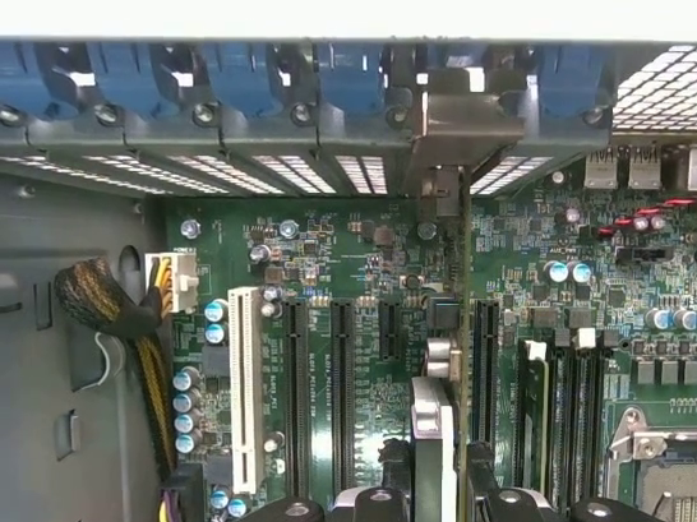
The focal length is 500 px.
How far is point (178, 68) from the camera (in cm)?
9.9
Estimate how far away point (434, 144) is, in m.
0.111
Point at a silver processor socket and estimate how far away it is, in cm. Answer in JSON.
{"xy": [695, 470], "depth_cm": 22.4}
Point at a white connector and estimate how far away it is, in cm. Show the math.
Pixel: (244, 388)
Edges: (244, 287), (248, 495)
Size in pixels = sqrt((248 - 244)^2 + (495 - 287)^2) = 208 px
Physical size: about 8.7 cm
Distance from the camera = focal length * physical size / size in pixels = 500 * 8.7 / 208 = 20.9 cm
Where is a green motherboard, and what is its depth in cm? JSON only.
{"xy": [382, 272], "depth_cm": 21.6}
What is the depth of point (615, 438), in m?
0.223
